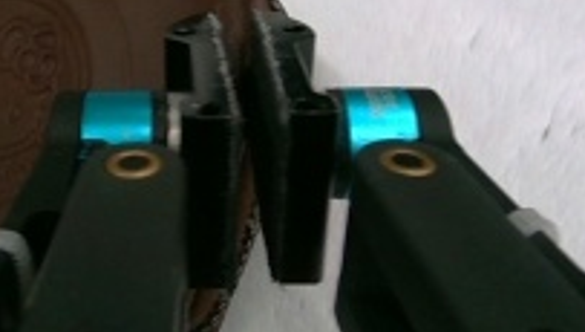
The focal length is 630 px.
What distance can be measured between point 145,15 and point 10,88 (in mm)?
37

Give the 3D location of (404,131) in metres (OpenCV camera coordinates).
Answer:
(0.015, -0.005, 0.092)

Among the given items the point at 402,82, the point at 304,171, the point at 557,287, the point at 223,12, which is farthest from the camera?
the point at 402,82

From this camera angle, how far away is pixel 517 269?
0.06 metres

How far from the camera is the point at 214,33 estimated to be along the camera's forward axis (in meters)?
0.11

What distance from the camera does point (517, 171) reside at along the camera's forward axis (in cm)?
14.1

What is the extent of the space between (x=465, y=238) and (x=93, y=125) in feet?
0.17

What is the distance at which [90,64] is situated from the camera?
0.14m

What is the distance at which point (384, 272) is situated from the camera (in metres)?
0.07

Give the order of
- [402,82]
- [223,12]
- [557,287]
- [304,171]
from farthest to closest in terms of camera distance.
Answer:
[402,82]
[223,12]
[304,171]
[557,287]

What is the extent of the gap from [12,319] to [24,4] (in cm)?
10.8

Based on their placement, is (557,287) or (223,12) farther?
(223,12)

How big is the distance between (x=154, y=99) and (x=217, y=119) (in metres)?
0.01

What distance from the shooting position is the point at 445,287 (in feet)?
0.20

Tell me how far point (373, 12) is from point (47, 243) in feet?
0.37

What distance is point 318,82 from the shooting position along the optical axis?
0.15 metres

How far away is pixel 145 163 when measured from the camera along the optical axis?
7.7 cm

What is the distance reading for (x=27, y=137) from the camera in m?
0.13

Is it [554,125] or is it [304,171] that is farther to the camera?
[554,125]

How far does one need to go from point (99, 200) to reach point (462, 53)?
0.11 meters

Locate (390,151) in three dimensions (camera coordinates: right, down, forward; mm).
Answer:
(12, -2, 82)

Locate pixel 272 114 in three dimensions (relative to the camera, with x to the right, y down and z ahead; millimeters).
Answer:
(-3, -8, 93)

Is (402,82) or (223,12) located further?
(402,82)
